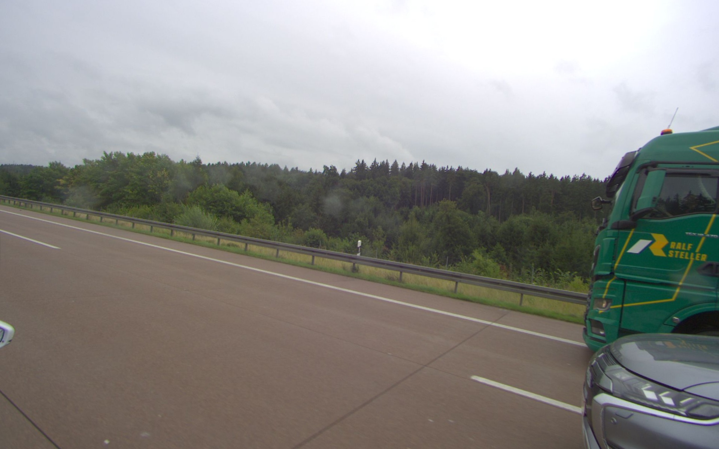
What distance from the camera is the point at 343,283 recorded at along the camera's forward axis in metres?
11.4

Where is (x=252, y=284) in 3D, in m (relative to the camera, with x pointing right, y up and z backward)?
(-2.61, -1.17, -8.91)

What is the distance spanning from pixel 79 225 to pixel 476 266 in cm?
2478

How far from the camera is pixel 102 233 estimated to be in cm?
1751

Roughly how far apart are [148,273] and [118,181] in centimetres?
7957

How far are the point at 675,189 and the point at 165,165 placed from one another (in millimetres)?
85098

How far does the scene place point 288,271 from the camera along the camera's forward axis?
12503 millimetres

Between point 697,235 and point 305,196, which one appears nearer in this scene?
point 697,235

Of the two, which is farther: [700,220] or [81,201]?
[81,201]

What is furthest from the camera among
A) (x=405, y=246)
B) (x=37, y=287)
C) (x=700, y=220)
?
(x=405, y=246)

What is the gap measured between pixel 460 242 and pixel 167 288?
67.5 metres

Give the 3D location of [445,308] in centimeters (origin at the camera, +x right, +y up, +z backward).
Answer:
(211, -178, -922)

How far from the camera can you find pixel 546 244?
6269 centimetres

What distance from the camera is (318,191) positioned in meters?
64.1

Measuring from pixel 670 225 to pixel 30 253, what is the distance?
12.9 metres

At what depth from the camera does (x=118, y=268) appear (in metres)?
8.68

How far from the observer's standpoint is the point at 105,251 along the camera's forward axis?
1127cm

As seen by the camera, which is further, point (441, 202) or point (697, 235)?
point (441, 202)

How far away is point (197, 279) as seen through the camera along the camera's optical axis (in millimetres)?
8732

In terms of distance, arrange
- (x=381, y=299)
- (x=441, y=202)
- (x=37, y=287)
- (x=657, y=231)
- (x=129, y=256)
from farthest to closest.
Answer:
(x=441, y=202)
(x=129, y=256)
(x=381, y=299)
(x=37, y=287)
(x=657, y=231)

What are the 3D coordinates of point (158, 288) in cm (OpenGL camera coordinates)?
(-390, -100, -710)

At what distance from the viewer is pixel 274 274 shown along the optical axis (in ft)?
37.0

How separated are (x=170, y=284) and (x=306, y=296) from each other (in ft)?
9.27
